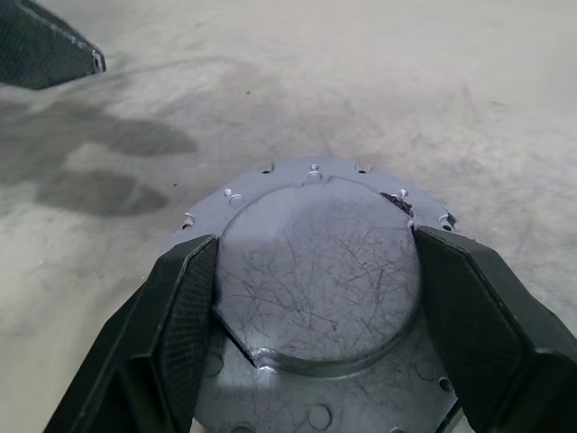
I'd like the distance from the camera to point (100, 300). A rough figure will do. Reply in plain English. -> Its depth is about 13 cm.
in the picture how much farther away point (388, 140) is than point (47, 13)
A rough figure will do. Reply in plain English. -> About 7 cm further away.
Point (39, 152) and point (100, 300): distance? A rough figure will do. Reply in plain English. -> Roughly 11 cm in a straight line.
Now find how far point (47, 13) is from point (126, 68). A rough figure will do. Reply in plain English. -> approx 15 cm
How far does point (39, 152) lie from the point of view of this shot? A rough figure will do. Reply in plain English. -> Maybe 19 cm.
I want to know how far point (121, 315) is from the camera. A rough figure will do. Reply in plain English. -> Depth: 7 cm.
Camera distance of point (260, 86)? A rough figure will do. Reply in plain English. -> Around 21 cm.
